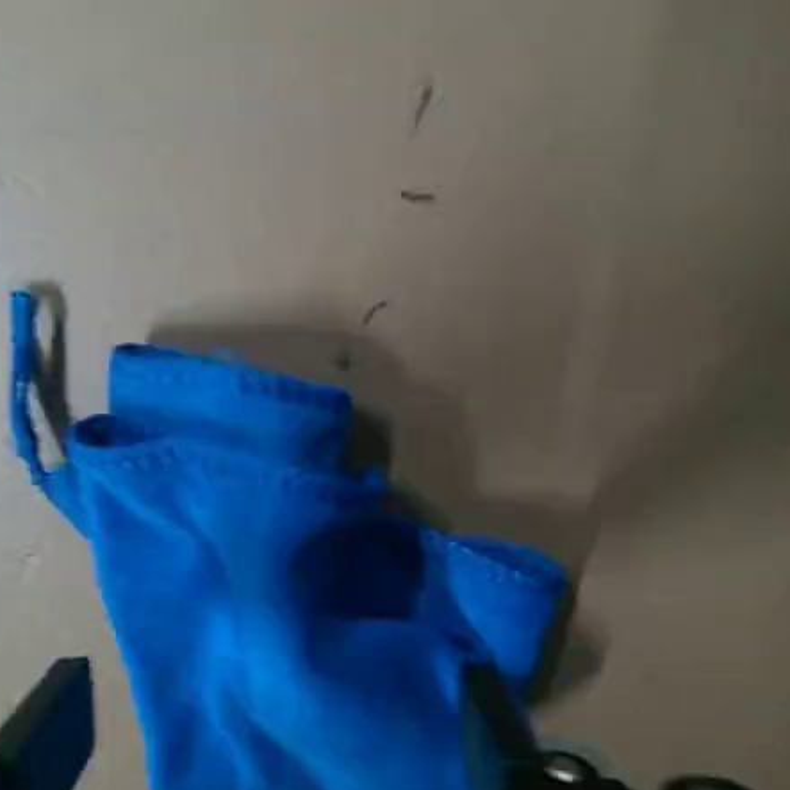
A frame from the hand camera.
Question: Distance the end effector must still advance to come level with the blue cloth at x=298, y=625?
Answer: 0.5 cm

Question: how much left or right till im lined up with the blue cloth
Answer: 0.4 cm right

